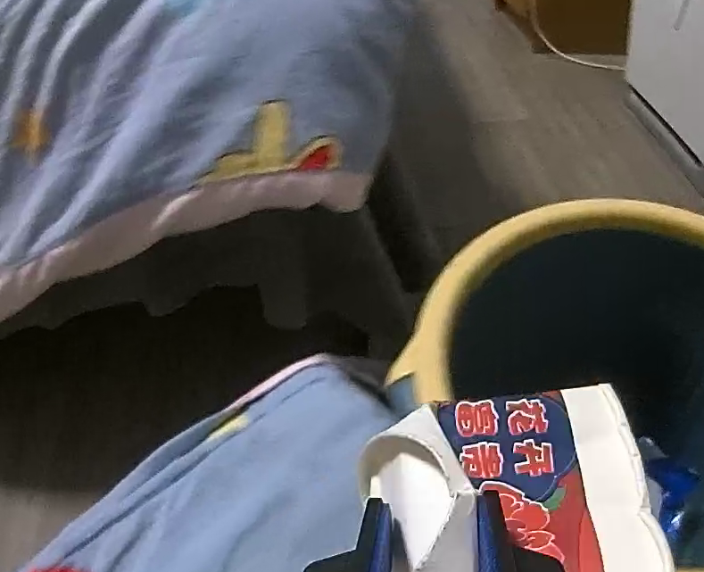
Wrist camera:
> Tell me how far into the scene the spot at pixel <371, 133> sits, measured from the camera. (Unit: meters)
Roughly 0.291 m.
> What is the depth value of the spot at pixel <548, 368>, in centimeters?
The spot at pixel <548, 368> sits about 39.4 cm away.
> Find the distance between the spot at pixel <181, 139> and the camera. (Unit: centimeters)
Close to 29.8 cm.
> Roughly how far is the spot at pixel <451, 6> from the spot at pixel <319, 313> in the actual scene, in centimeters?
Estimated: 148.4 cm.
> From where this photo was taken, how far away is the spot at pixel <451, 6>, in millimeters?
The camera is 1606 mm from the spot at pixel <451, 6>.
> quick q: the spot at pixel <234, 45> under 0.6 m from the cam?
yes
